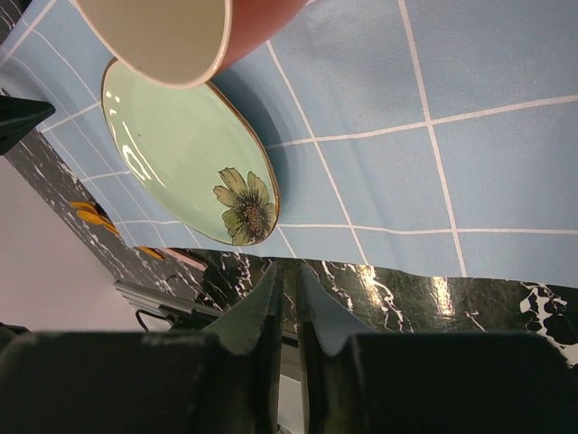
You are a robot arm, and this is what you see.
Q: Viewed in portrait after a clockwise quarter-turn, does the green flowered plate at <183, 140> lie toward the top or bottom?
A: top
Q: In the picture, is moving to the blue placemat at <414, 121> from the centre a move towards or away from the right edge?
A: towards
